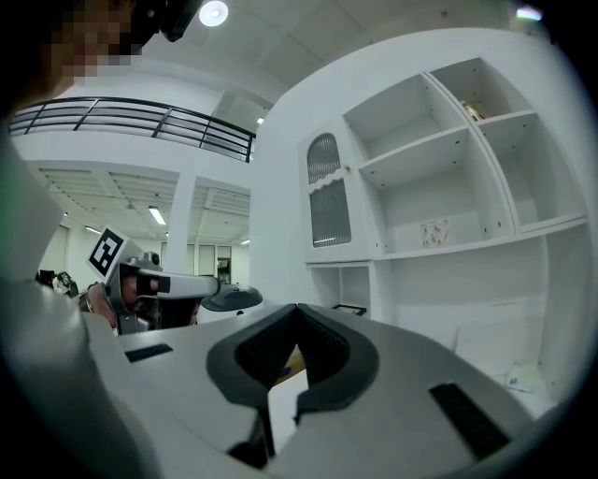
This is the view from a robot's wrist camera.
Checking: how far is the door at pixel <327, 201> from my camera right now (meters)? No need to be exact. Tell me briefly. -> The door at pixel <327, 201> has a depth from the camera of 0.5 m.
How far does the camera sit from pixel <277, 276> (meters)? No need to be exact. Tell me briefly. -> Measured from the camera, pixel <277, 276> is 1.2 m away.
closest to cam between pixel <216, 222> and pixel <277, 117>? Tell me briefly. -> Of pixel <216, 222> and pixel <277, 117>, the shallower in depth is pixel <277, 117>.
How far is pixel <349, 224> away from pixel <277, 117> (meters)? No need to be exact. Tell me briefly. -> The real-world distance between pixel <349, 224> and pixel <277, 117> is approximately 2.0 m.
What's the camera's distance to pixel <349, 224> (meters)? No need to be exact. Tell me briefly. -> In this image, the depth of pixel <349, 224> is roughly 0.5 m.
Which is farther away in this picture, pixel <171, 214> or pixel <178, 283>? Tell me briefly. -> Of pixel <171, 214> and pixel <178, 283>, the one farther from the camera is pixel <171, 214>.
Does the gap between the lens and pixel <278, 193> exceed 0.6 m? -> Yes
